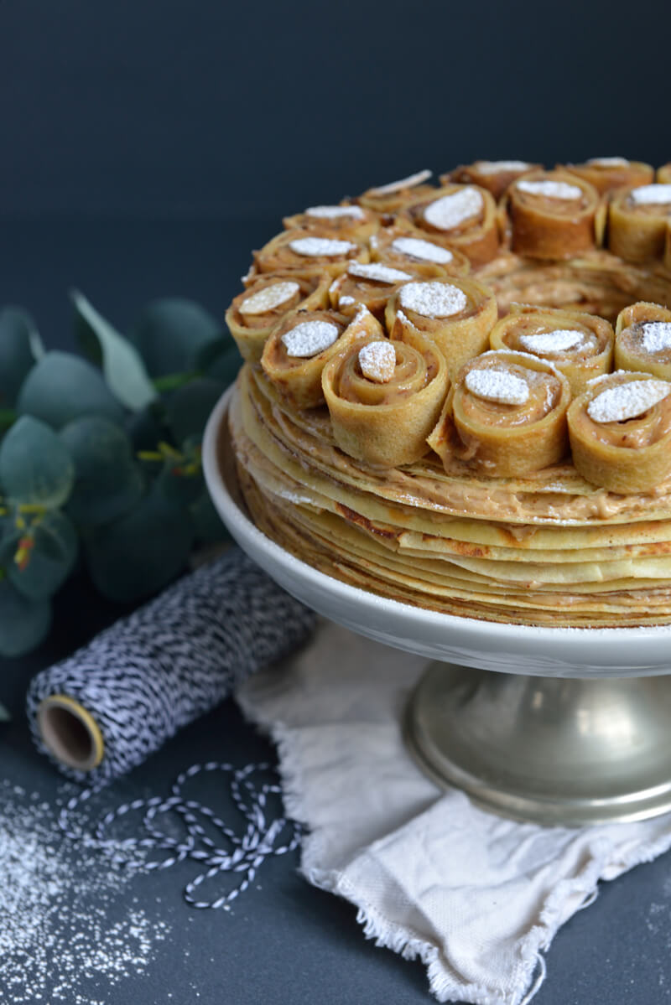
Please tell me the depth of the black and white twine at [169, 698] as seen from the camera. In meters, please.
0.627 m.

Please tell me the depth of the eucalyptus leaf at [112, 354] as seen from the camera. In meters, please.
0.741 m.

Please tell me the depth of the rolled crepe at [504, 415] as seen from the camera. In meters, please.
0.502 m.

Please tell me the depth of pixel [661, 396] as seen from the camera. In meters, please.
0.498 m.

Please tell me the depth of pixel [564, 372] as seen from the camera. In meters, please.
0.518 m.

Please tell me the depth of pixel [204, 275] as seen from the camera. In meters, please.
0.969 m.

